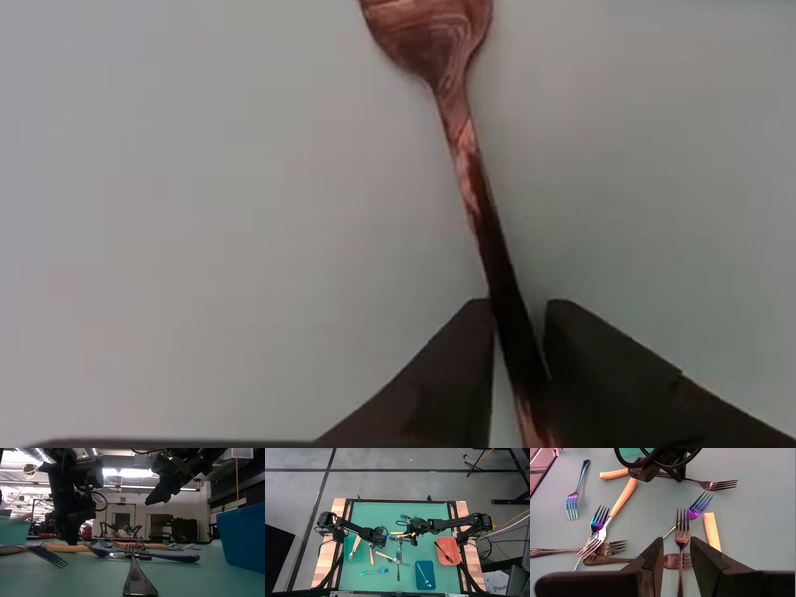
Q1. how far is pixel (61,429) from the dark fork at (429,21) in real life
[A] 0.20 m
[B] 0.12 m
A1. B

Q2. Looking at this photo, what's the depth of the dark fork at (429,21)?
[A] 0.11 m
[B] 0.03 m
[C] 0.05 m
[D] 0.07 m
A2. A

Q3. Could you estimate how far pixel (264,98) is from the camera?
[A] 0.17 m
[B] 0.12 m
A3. B

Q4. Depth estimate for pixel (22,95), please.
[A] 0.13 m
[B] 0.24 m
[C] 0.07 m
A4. A

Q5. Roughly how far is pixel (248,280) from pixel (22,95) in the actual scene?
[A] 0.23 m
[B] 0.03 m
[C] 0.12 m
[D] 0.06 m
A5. D

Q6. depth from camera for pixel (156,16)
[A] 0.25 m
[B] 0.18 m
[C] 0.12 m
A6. C

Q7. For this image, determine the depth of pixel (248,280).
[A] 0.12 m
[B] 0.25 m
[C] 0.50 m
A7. A

